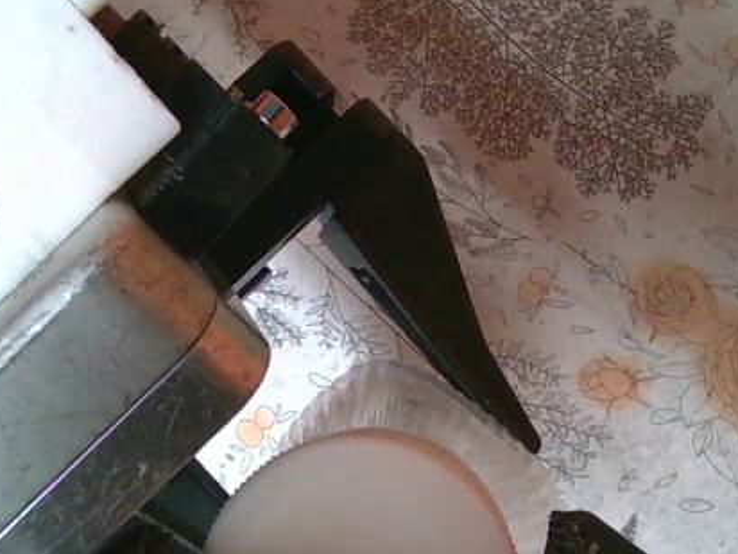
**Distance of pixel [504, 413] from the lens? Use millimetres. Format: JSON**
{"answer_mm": 153}

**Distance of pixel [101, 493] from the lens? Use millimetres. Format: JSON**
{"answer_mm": 69}

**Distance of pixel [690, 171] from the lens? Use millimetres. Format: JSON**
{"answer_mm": 272}

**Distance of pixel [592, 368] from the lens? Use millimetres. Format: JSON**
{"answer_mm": 270}

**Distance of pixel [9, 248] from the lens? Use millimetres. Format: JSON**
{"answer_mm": 69}

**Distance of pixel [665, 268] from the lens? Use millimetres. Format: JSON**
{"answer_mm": 269}

